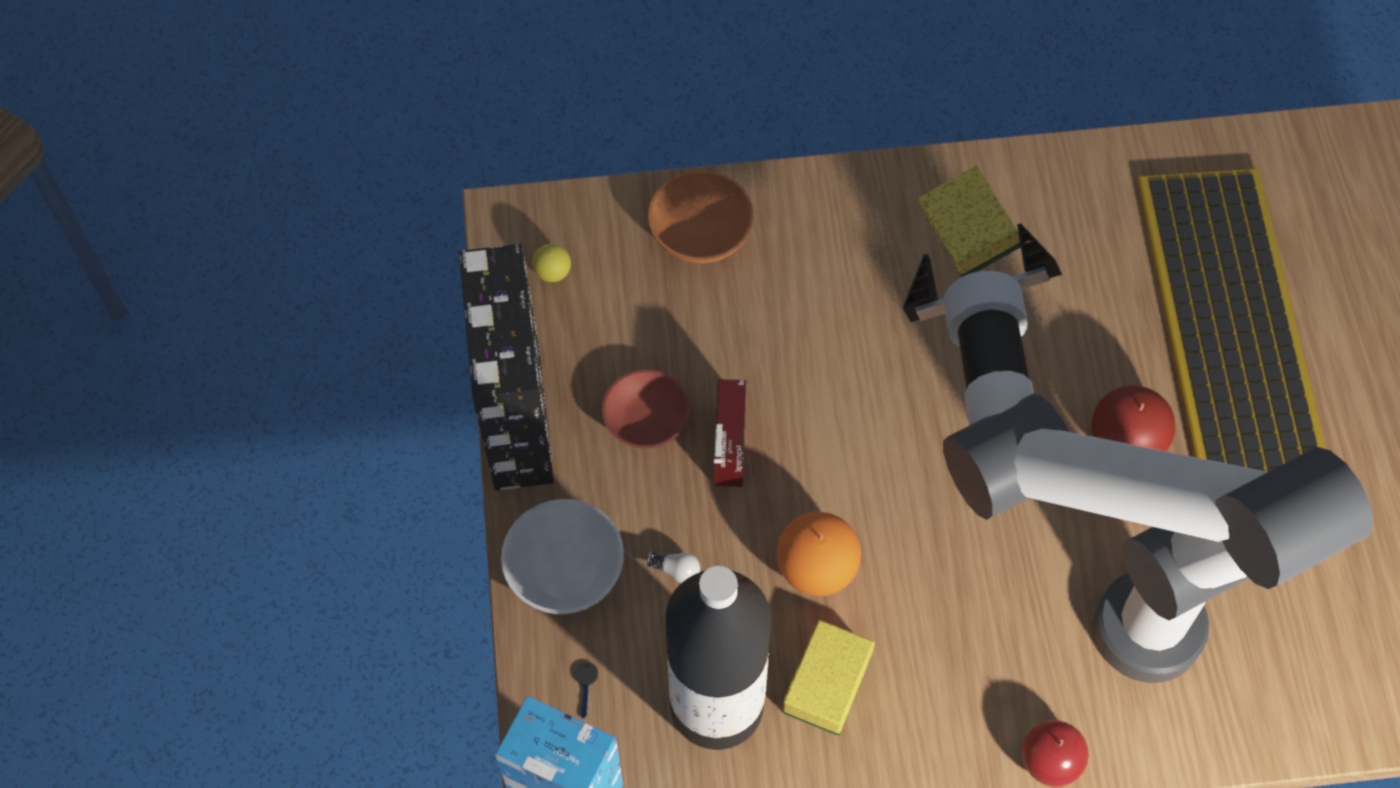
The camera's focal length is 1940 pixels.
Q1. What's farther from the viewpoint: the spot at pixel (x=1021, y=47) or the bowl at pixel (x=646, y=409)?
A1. the spot at pixel (x=1021, y=47)

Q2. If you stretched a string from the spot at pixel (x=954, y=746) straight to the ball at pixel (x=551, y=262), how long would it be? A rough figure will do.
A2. 0.6m

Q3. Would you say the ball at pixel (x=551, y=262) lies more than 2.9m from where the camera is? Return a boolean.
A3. false

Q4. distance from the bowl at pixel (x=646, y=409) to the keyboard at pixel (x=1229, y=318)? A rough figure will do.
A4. 0.6m

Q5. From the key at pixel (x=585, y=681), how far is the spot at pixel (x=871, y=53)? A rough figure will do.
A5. 1.7m

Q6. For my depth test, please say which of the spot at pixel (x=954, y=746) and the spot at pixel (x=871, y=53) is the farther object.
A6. the spot at pixel (x=871, y=53)

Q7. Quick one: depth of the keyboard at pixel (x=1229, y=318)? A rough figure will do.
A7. 2.0m

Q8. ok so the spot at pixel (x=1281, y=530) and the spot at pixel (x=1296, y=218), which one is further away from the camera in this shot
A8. the spot at pixel (x=1296, y=218)

